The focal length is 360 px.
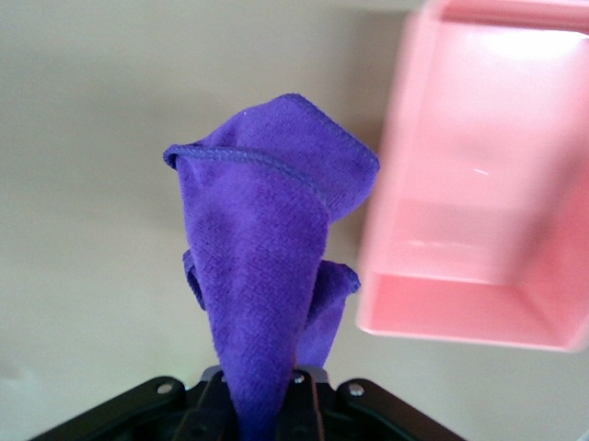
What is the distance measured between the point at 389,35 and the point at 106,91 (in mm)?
296

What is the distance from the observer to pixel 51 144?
407 mm

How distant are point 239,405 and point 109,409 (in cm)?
3.7

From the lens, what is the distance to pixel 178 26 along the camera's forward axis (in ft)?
1.123

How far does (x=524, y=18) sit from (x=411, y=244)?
0.839 feet

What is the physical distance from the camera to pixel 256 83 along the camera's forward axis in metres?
0.365

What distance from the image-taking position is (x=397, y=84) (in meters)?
0.359

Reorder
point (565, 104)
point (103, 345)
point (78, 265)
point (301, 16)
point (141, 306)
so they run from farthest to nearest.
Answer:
1. point (103, 345)
2. point (141, 306)
3. point (78, 265)
4. point (565, 104)
5. point (301, 16)

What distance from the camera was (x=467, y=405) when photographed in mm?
601

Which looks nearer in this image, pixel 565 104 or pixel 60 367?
pixel 565 104

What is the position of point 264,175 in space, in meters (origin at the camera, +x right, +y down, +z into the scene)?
(-0.011, -0.016, 0.127)

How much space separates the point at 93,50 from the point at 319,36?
229mm

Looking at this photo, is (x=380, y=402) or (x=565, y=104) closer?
(x=380, y=402)

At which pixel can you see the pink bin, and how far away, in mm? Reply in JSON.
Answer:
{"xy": [479, 193], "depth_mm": 411}

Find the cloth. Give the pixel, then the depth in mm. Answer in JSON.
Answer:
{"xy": [262, 258], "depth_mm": 116}

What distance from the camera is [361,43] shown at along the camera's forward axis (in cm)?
34.3

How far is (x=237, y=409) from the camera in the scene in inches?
4.06

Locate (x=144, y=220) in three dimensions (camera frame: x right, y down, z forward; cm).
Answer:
(-19.4, -0.1, 45.3)

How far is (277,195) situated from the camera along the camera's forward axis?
0.408 ft
